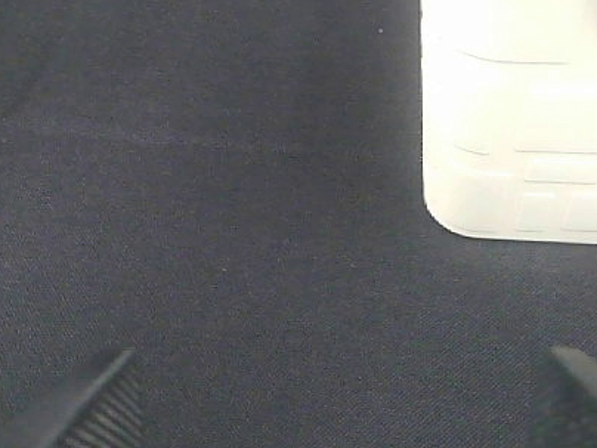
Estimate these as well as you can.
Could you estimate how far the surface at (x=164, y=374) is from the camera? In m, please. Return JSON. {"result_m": 0.359}
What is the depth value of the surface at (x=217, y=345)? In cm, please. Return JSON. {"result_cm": 36.7}
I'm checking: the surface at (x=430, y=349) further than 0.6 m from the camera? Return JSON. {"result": false}
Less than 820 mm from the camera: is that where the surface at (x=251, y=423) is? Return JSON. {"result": true}
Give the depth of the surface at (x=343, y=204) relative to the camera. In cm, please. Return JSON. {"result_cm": 41.9}
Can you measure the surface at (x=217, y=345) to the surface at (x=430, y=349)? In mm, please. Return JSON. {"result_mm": 104}
